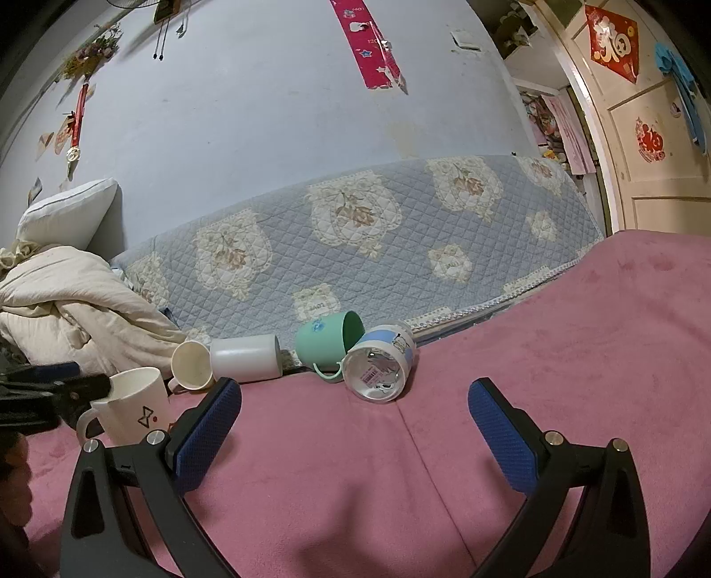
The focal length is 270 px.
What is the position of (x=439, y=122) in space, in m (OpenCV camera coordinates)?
(0.239, -0.502, 0.631)

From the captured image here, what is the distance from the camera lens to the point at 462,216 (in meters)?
0.565

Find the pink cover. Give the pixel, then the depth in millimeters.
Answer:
(355, 489), 179 millimeters

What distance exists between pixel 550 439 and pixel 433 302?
1.537 ft

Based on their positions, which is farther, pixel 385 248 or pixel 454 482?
pixel 385 248

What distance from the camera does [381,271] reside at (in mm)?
547

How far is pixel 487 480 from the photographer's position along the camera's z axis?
6.16 inches

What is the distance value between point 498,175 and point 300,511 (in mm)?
756

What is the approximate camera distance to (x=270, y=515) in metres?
0.152

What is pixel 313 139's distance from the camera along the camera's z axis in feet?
2.037

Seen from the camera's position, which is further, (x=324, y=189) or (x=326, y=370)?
(x=324, y=189)

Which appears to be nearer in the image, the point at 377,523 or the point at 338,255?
the point at 377,523

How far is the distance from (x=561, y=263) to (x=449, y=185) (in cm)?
33.8

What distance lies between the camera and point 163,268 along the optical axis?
1.811 ft

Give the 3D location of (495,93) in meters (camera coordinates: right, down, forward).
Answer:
(0.461, -0.676, 0.616)

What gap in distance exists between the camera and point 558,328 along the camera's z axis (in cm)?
29.2

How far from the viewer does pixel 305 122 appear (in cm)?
61.0

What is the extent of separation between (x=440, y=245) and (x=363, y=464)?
466mm
